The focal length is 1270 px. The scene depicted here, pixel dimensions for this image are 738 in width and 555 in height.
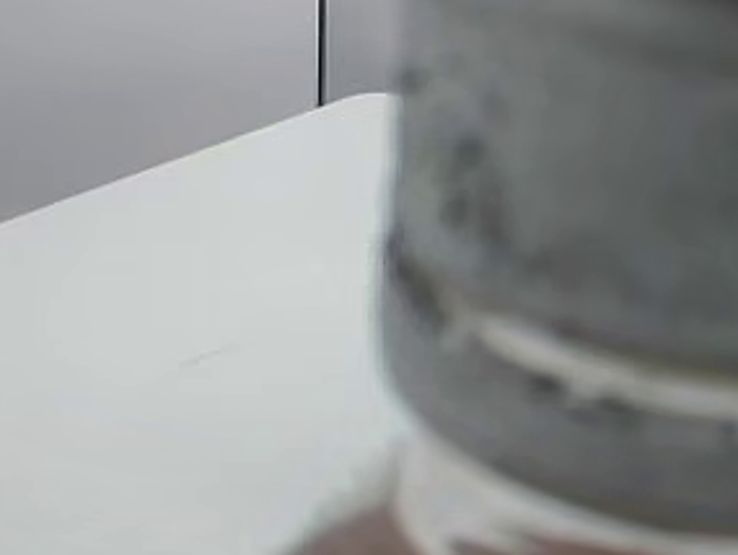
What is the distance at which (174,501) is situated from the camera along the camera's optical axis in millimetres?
390

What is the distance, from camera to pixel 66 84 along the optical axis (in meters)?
0.715

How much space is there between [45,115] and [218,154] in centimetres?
10.4

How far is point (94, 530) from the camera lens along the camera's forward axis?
376 millimetres

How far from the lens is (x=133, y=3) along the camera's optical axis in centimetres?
72.9

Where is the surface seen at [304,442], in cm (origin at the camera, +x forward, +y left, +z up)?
(42.2, 2.1, -5.4)

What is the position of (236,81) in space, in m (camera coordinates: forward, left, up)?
(0.808, 0.079, 0.119)

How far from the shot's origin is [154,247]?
557 mm

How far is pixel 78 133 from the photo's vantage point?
0.732 meters

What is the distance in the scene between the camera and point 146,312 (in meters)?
0.501

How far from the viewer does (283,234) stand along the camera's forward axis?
0.580 metres

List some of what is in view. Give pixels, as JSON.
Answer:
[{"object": "cap", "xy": [734, 213]}]
